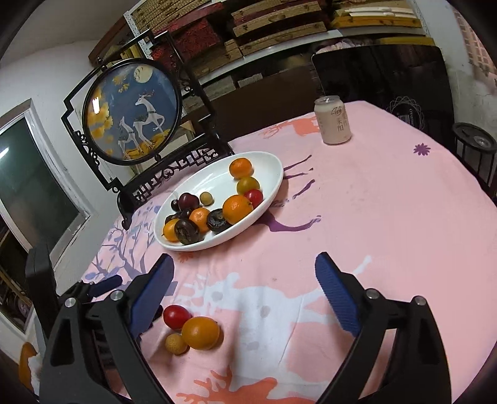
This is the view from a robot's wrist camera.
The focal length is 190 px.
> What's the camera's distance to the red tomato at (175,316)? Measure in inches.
6.9 in
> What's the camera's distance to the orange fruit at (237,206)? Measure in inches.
9.4 in
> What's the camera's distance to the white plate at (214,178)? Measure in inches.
16.7 in
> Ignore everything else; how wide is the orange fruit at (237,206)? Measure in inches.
1.5 in
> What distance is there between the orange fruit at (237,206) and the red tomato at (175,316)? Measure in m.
0.153 m
